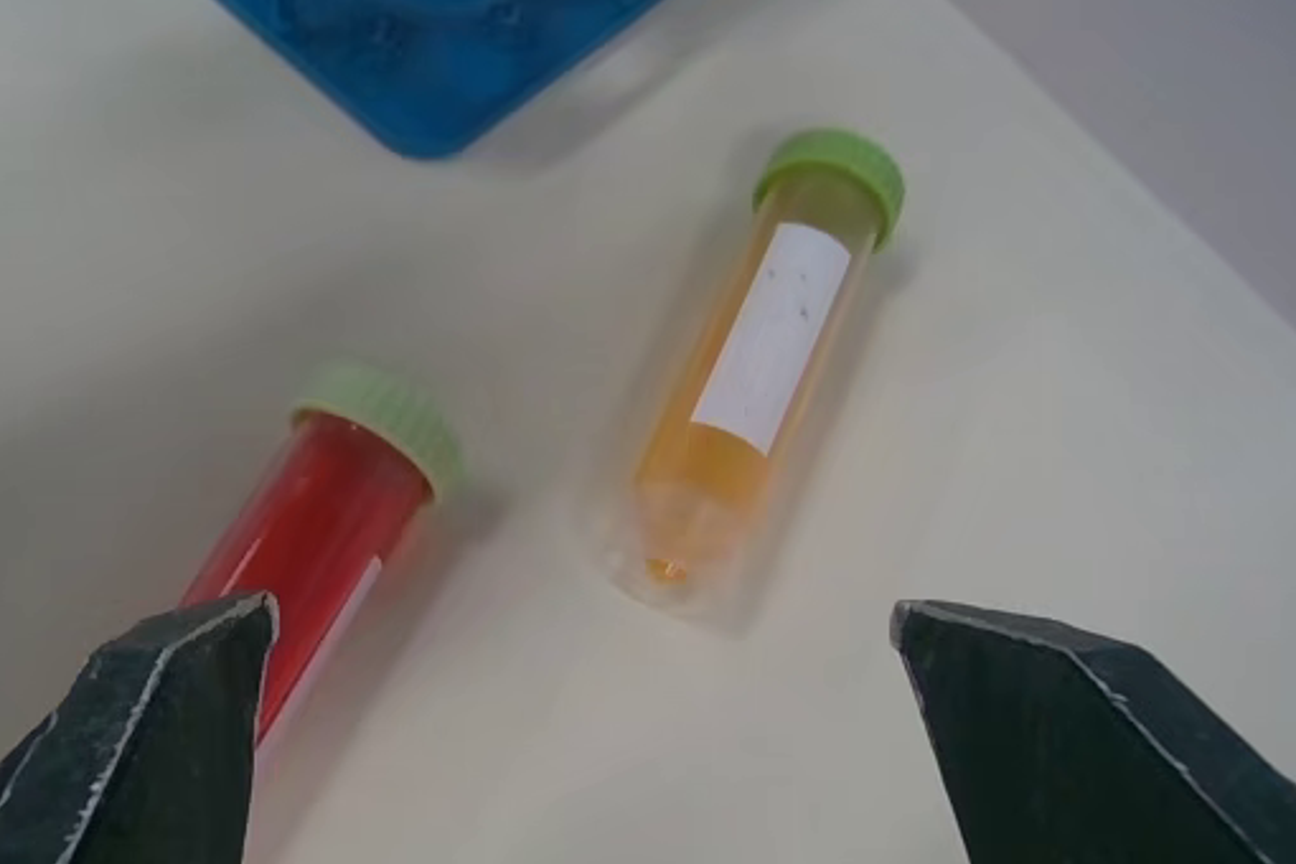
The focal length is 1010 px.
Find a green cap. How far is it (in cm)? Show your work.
Location: (357, 392)
Opposite edges: (313, 376), (461, 465)
Span in the image = √((461 - 313)² + (465 - 376)²) = 173 px
Physical span ≈ 3.5 cm
Depth = focal length × physical span / span in the image = 1010 × 3.5 / 173 = 20.4 cm
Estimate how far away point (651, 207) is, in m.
0.26
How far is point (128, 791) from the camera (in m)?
0.07
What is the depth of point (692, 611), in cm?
22.6
